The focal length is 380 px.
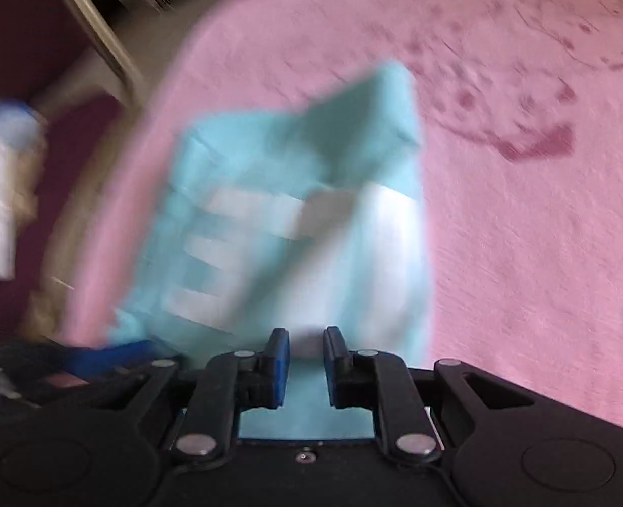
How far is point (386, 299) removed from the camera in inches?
6.83

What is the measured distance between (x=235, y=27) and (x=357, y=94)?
11.41 inches

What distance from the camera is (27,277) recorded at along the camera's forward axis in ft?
0.968

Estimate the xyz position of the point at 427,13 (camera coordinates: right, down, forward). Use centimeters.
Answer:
(10.2, -21.1, 27.4)

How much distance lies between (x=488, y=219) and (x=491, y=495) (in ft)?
0.514

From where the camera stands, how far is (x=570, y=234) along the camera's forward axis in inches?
6.03

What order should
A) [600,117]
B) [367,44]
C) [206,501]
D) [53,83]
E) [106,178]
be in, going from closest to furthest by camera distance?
[206,501] → [600,117] → [367,44] → [106,178] → [53,83]

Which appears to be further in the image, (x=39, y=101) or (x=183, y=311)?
(x=39, y=101)

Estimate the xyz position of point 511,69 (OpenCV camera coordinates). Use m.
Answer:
(0.137, -0.126, 0.211)

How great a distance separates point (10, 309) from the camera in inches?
11.03

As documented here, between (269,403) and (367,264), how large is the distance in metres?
0.100

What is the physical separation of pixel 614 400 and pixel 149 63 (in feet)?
6.712

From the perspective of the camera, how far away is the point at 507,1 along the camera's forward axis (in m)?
0.243

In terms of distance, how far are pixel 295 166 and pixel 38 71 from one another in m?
0.539

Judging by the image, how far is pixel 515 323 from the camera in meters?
0.150

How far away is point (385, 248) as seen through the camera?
181 millimetres

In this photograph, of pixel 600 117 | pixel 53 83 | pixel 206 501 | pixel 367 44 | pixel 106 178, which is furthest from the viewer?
pixel 53 83

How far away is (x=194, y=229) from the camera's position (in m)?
0.237

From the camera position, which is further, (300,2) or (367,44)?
(300,2)

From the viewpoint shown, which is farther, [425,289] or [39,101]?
[39,101]

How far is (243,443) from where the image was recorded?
0.059 meters

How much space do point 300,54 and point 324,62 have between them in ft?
0.120

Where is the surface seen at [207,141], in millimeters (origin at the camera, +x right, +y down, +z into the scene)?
(-77, -83, 266)
